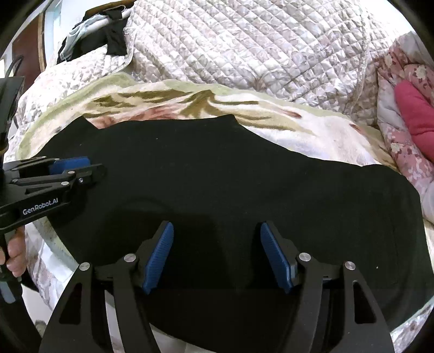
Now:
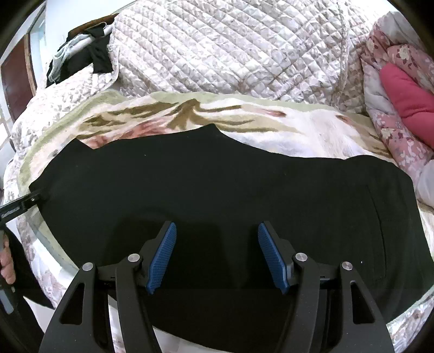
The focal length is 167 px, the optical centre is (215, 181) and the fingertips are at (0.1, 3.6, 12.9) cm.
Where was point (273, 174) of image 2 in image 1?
[294, 172]
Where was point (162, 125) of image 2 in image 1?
[175, 112]
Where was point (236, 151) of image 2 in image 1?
[254, 146]
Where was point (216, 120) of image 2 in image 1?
[231, 112]
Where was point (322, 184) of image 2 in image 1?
[341, 187]
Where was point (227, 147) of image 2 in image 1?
[245, 140]
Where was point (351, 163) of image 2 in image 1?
[367, 170]
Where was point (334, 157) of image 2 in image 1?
[350, 163]
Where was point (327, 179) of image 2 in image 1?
[346, 183]
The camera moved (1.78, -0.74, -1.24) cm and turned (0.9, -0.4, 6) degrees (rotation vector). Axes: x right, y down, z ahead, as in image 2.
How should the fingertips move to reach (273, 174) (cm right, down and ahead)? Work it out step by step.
Same point in image 1: (294, 172)
Lens distortion: too large to triangulate
Depth by eye ≈ 16.2 cm
Right of the camera ≈ 5.8 cm
Down from the camera ≈ -0.7 cm
From the fingertips = (right, down, depth) - fingertips = (5.8, -0.7, 16.2) - (0.1, 3.6, 12.9) = (5.7, -4.3, 3.3) cm
Would closing now pinch that exact spot? no
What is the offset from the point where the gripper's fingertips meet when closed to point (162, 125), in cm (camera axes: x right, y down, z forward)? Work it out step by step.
Same point in image 1: (175, 112)
Lens distortion: small
Without the rotation = (175, 112) rotated by (-0.9, 0.4, -6) degrees = (170, 120)
Parallax in x = 170 - 162 = 8 px, too small to triangulate
Depth by eye ≈ 30.0 cm
Right of the camera ≈ -10.4 cm
Down from the camera ≈ -10.9 cm
From the fingertips = (right, down, depth) - fingertips = (-10.4, -10.9, 30.0) - (0.1, 3.6, 12.9) = (-10.5, -14.5, 17.1) cm
Would closing now pinch that exact spot? no
